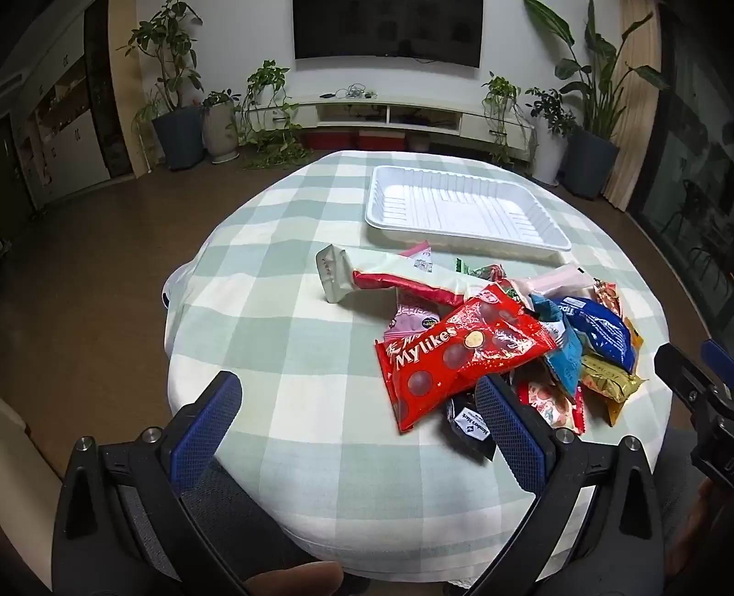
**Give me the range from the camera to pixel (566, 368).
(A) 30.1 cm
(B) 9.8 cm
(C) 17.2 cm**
C

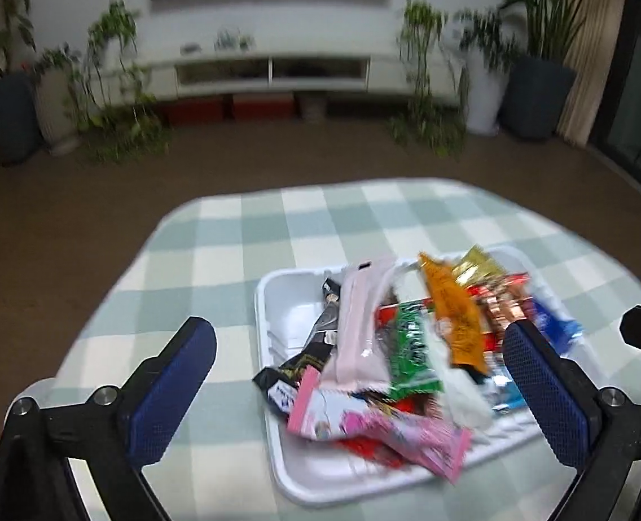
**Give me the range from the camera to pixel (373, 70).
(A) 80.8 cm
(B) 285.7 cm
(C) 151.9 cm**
C

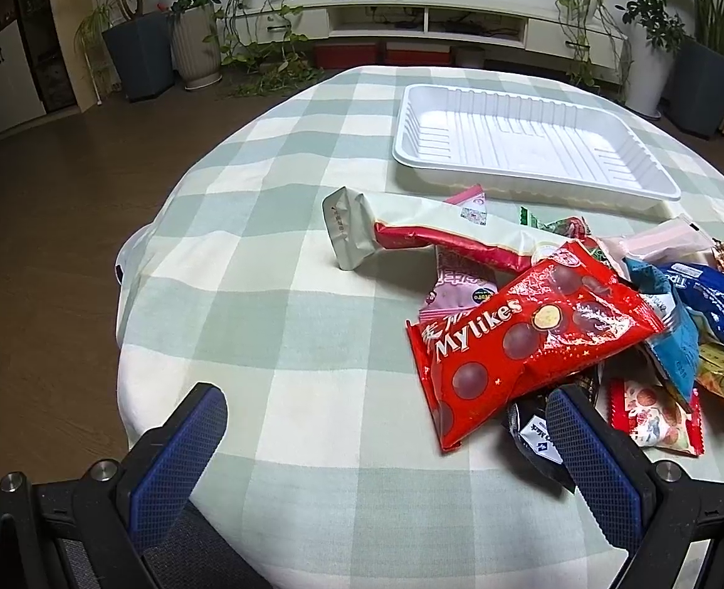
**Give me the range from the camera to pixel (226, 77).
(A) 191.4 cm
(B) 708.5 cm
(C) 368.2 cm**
A

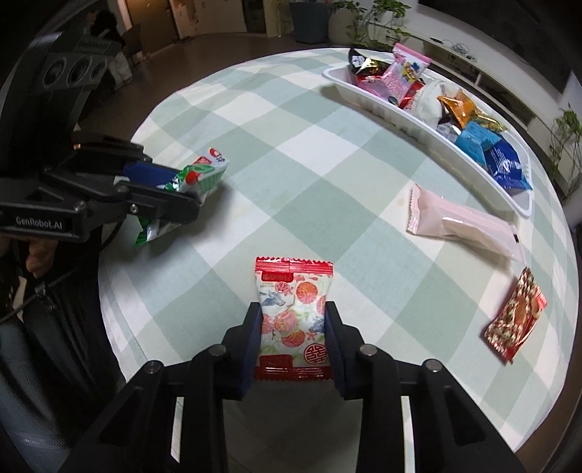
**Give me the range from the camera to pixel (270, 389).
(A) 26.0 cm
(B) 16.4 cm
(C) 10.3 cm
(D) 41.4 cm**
C

